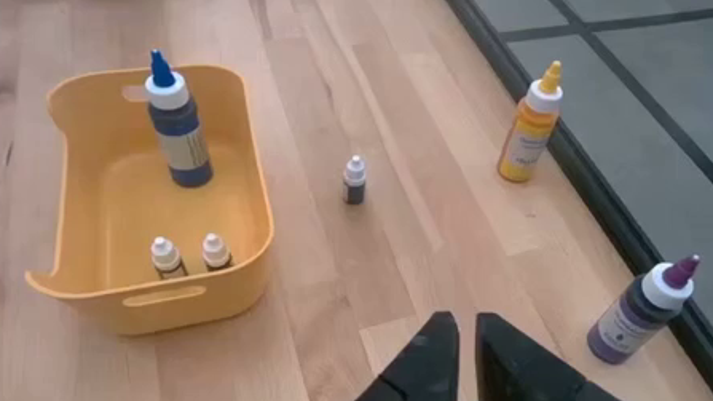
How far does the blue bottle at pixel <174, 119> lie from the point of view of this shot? Around 15 in.
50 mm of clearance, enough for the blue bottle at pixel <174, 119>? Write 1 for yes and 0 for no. 1
